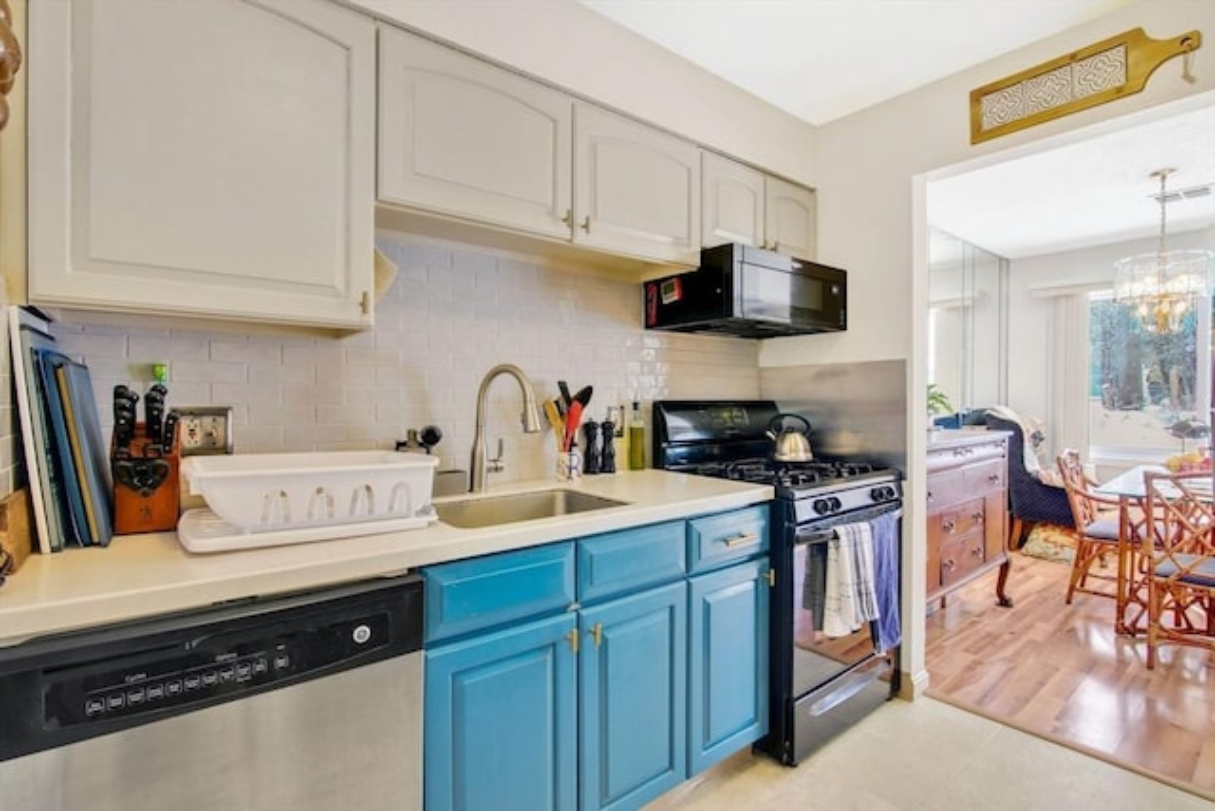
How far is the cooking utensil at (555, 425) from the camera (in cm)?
211.1
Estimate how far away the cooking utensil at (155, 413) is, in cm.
134.3
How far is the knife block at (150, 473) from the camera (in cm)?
130.8
